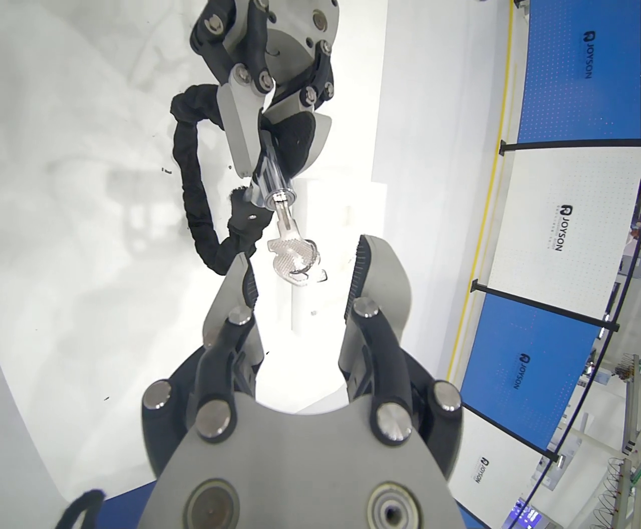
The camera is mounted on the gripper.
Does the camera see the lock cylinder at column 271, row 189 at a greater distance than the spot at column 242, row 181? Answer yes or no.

No.

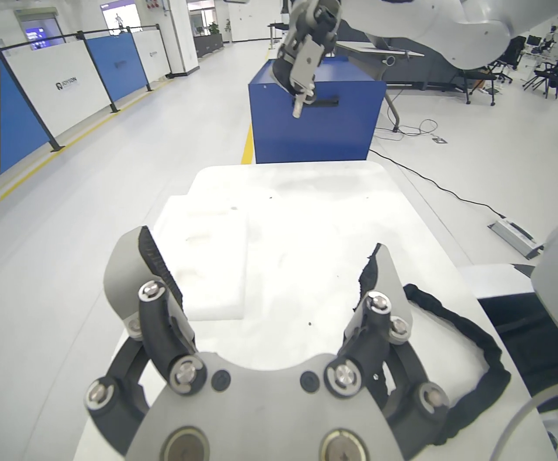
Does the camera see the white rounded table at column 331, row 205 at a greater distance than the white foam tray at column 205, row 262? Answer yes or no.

Yes.

